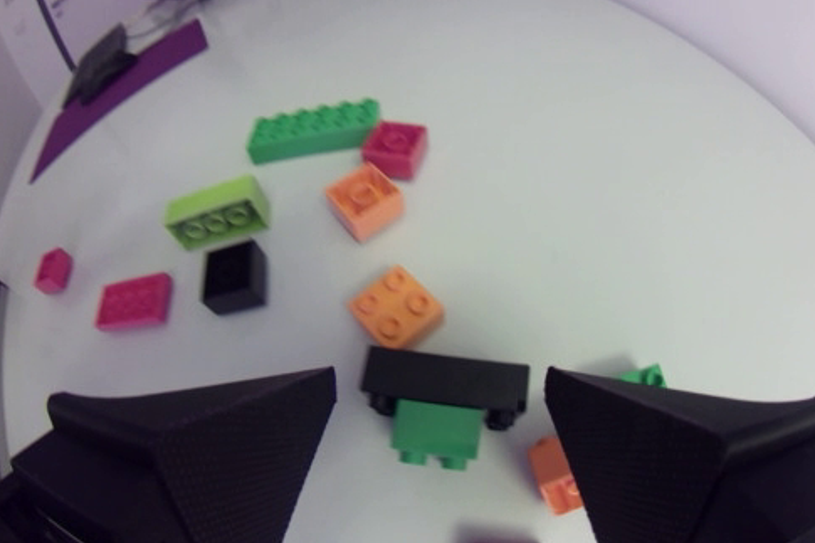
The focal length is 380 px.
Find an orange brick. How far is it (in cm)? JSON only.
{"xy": [399, 313], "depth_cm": 16.7}
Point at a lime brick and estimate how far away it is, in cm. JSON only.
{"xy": [222, 212], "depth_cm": 19.8}
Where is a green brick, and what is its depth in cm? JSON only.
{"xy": [331, 128], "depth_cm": 23.2}
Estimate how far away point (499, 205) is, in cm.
21.9
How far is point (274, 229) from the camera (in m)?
0.215
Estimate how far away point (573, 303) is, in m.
0.188
